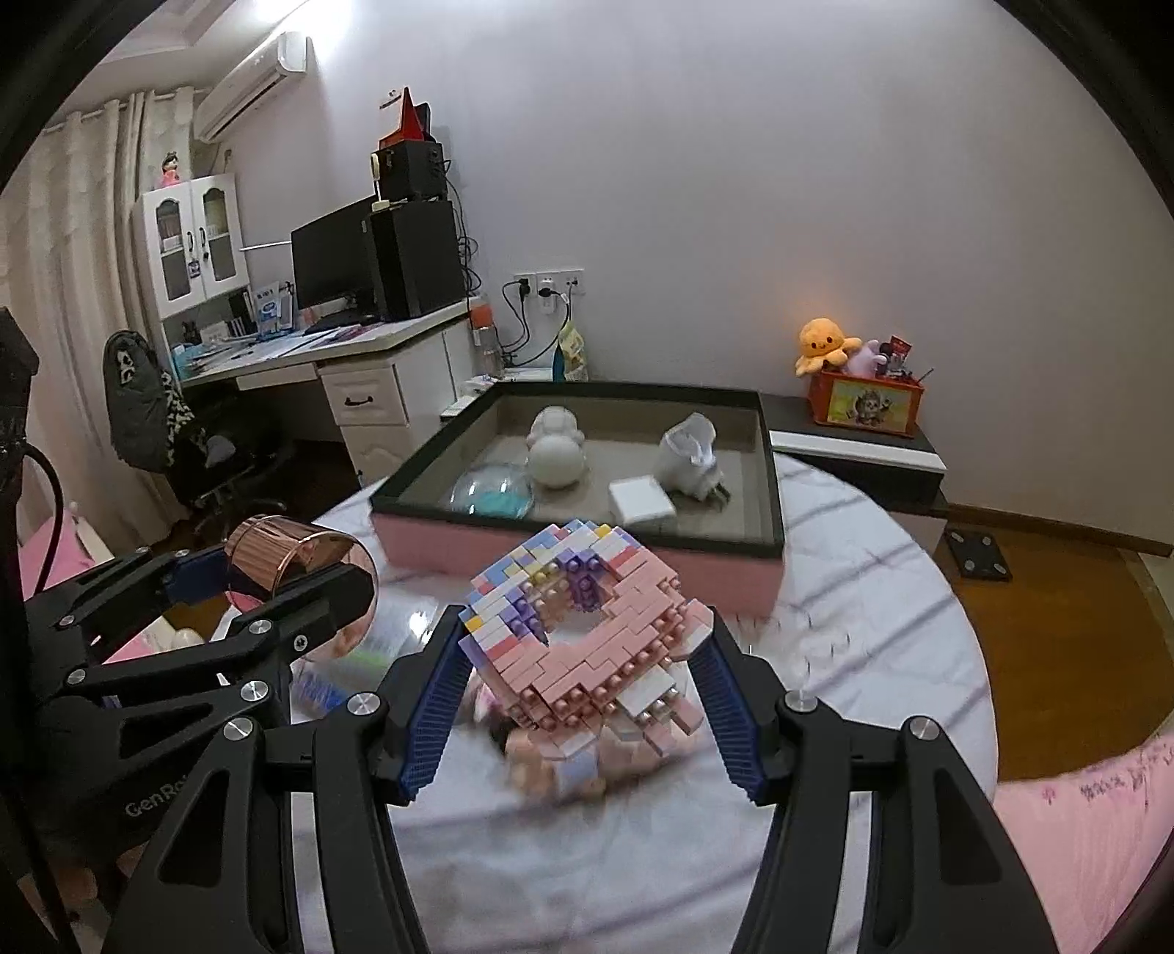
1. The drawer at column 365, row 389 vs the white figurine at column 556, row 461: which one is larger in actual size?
drawer
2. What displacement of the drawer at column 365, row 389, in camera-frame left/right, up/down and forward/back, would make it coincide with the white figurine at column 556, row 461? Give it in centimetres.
right by 56.3, down by 27.7, back by 75.4
